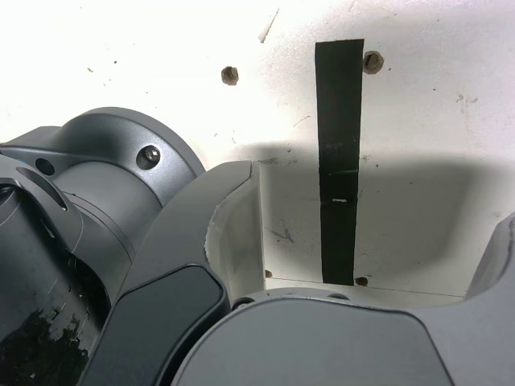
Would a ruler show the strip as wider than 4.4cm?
Nope.
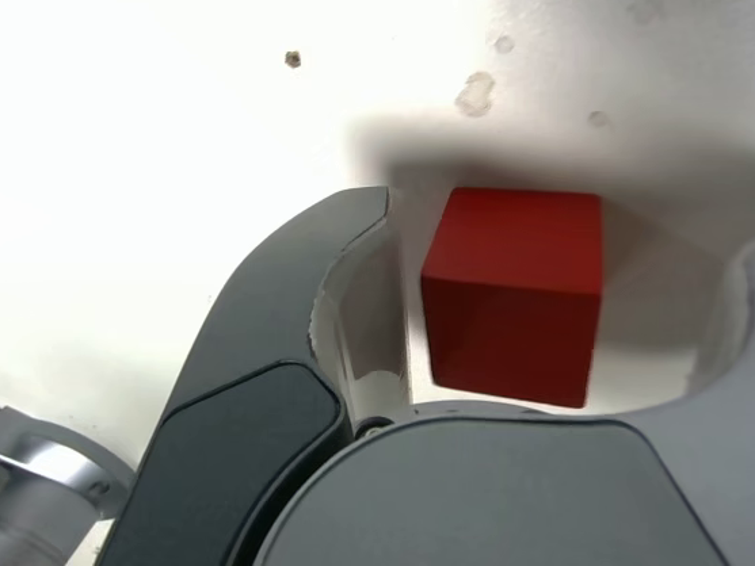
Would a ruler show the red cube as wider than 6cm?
Nope.
